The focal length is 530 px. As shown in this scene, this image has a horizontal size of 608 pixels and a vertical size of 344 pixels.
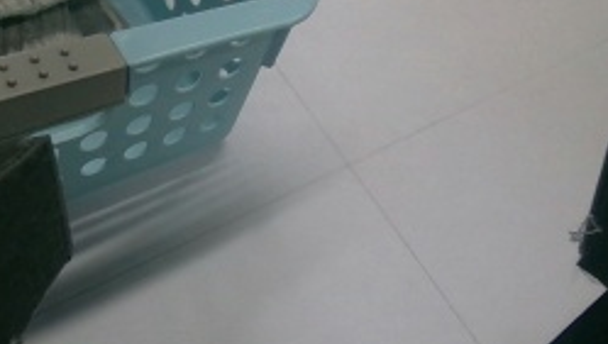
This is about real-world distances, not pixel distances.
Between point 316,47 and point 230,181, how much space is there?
92mm

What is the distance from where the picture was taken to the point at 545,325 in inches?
8.68

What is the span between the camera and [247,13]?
0.460 ft

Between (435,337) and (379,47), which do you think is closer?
(435,337)

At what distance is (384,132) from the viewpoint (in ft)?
0.81

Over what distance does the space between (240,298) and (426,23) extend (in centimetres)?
19.5

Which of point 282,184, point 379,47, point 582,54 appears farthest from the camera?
point 582,54

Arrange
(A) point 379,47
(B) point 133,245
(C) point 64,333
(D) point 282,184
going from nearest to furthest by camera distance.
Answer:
(C) point 64,333 < (B) point 133,245 < (D) point 282,184 < (A) point 379,47

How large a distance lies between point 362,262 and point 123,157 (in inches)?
3.86

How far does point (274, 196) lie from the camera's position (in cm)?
21.0

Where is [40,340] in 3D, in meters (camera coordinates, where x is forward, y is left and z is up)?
(0.156, 0.080, -0.051)

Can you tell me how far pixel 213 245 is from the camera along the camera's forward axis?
19.1 cm

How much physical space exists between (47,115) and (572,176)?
0.823 ft

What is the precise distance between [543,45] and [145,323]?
0.923 ft

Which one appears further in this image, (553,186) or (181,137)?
(553,186)

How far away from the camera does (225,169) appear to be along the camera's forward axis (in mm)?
210

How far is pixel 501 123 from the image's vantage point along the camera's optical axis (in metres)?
0.28

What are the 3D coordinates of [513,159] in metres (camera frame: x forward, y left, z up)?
(0.267, -0.105, 0.006)

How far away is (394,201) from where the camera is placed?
0.752 ft

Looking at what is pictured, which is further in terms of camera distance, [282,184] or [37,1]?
[282,184]

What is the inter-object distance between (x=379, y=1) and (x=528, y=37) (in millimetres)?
98

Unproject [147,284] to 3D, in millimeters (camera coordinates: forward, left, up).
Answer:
(176, 53, -38)

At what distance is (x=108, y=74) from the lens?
11.8 centimetres
